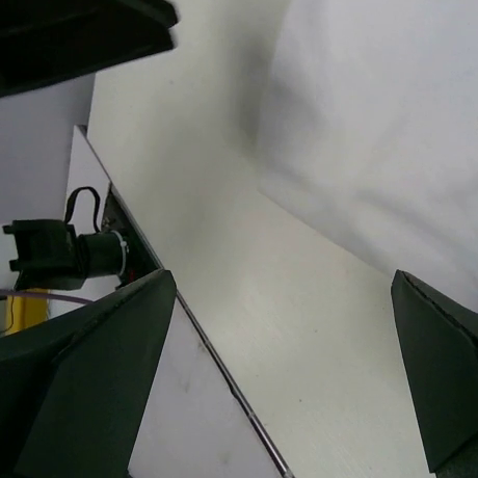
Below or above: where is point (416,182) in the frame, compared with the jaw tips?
above
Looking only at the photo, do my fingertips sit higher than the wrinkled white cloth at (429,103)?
no
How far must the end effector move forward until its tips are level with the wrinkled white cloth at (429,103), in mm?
136 mm
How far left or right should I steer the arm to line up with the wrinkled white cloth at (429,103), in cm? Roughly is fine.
8 cm to the right
